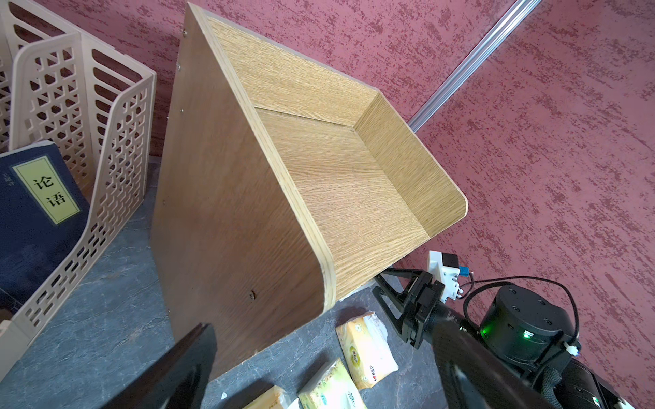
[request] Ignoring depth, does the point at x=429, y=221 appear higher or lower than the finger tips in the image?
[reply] The point at x=429, y=221 is higher in the image.
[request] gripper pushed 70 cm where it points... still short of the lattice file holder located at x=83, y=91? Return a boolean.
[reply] false
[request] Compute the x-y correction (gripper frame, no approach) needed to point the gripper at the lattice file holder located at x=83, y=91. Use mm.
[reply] Move 337 mm left and 74 mm up.
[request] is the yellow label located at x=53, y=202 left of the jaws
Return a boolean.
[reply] true
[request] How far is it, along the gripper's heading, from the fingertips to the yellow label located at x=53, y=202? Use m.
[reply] 0.214 m along the approach axis.
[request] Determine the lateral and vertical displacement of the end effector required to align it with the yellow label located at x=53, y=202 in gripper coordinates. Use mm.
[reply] The gripper should go 366 mm left and 51 mm down.
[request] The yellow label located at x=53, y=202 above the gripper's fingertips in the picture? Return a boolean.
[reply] True.
